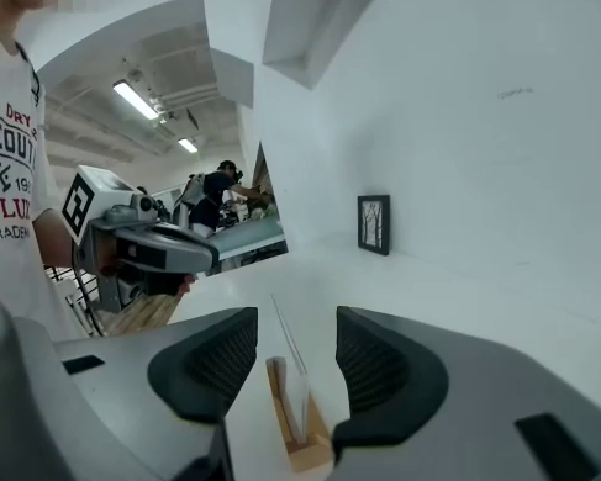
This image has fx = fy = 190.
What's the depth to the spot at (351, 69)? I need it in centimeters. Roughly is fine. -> I'd estimate 35 cm.
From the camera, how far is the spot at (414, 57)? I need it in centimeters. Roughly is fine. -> That's 20 cm.
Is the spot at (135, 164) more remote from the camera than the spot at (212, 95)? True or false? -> True.
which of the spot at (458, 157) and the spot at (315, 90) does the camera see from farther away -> Probably the spot at (315, 90).
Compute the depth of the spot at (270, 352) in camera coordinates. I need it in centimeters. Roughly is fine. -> Around 28 cm.
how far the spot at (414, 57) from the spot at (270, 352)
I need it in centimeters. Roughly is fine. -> About 55 cm.
